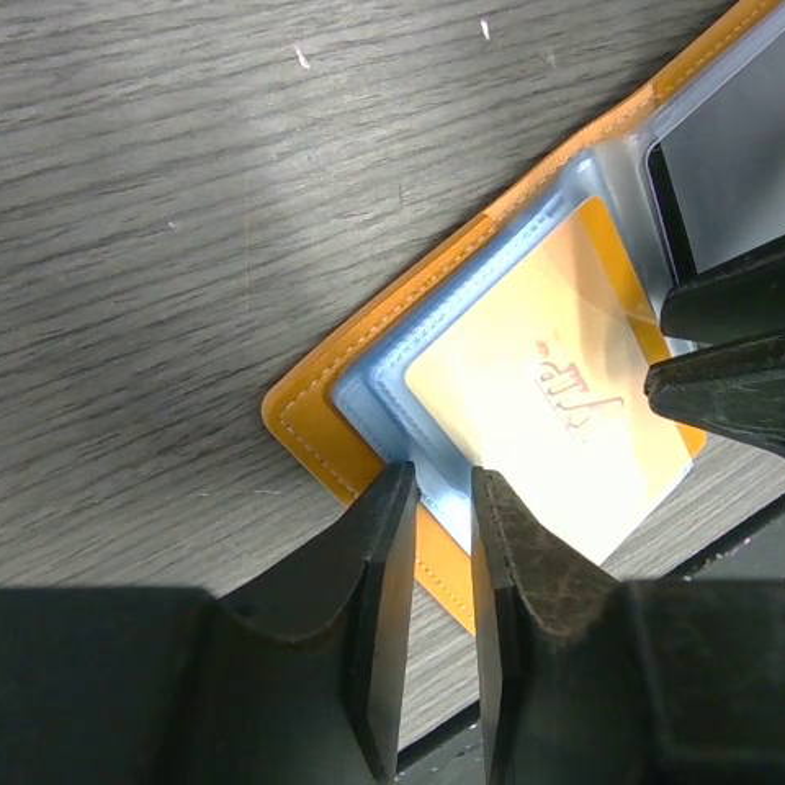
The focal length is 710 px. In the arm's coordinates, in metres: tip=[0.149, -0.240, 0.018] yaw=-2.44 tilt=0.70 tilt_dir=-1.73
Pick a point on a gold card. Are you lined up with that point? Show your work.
Gold card: pixel (525, 380)
Where the gripper would land, going straight down: (433, 478)
Offset right in the image ≈ 0.021 m
Offset up in the image ≈ 0.019 m
Image right, in the arm's axes = (cos(yaw), sin(yaw)) = (cos(-2.44), sin(-2.44)) = (-0.764, -0.645)
Image up, in the arm's axes = (-sin(yaw), cos(yaw)) = (0.645, -0.764)
Move = offset right × image right + offset up × image up = 0.021 × (-0.764, -0.645) + 0.019 × (0.645, -0.764) = (-0.004, -0.028) m
New position = tip + move = (0.149, -0.240) + (-0.004, -0.028) = (0.145, -0.268) m
Length of the move = √((-0.004)² + (-0.028)²) = 0.028 m
Lined up (within 0.02 m)? 0.028 ≥ 0.02, so no
